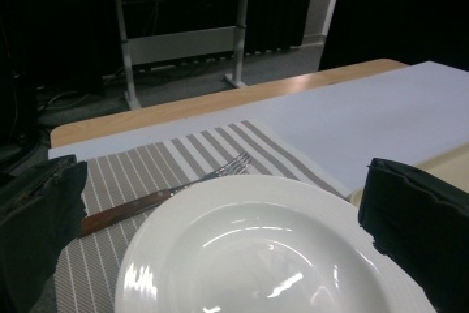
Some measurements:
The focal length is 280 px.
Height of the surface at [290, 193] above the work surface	1.3 in
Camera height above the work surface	8.7 in
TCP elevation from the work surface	5.7 in
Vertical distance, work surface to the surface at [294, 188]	1.3 in
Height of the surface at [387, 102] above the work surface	0.0 in
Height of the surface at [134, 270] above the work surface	1.3 in
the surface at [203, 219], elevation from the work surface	0.9 in
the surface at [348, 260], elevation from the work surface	0.8 in
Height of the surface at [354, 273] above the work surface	0.8 in
